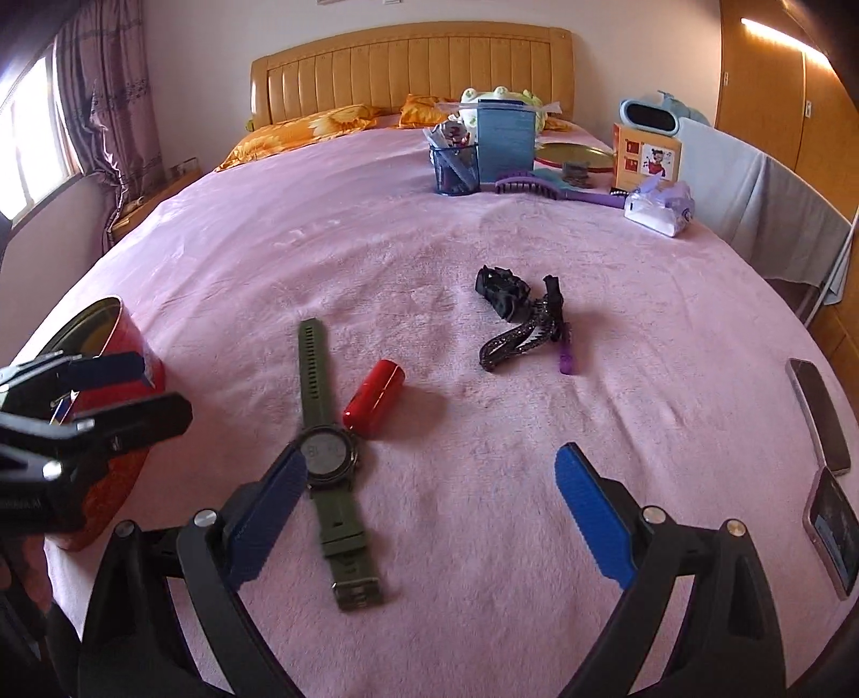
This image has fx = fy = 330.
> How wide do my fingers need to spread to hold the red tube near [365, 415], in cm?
2.5 cm
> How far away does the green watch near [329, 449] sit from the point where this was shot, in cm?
19.7 cm
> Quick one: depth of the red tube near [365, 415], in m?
0.206 m
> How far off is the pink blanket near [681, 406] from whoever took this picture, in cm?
20.5 cm
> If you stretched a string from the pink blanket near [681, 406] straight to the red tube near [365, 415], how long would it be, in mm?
241 mm
